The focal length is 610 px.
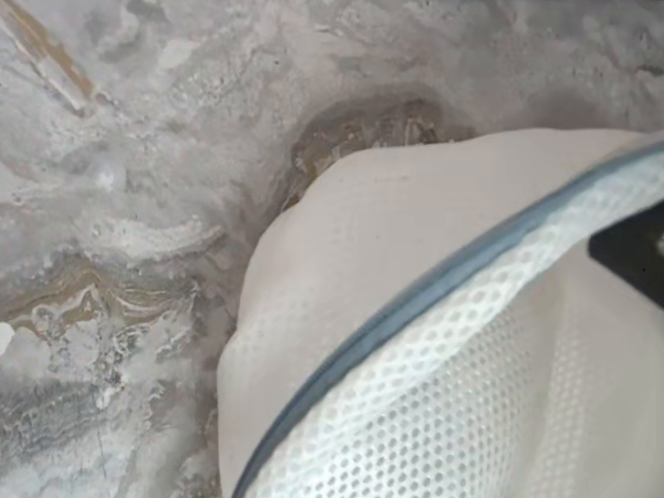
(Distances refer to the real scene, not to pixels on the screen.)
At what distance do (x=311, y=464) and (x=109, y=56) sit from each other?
142 millimetres

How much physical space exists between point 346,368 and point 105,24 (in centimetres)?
13.9

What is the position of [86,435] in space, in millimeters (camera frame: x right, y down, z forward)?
(-75, 54, 175)

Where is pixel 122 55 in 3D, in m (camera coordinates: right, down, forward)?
(-0.072, -0.063, 0.209)

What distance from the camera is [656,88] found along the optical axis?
376 mm

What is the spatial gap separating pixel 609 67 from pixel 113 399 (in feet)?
0.935

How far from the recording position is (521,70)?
1.059 ft

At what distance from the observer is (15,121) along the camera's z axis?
7.16 inches

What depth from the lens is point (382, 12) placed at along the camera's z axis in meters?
0.282

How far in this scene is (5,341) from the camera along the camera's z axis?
0.166m

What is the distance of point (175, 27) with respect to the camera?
223mm

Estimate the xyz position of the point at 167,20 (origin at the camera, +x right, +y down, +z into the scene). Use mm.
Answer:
(-59, -76, 222)

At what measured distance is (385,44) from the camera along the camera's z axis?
28.0 cm

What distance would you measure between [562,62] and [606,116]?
3.3cm

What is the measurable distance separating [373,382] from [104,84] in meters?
0.129

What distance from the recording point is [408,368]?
155 millimetres

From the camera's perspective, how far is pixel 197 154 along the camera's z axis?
219 mm

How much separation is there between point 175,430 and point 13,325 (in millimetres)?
62
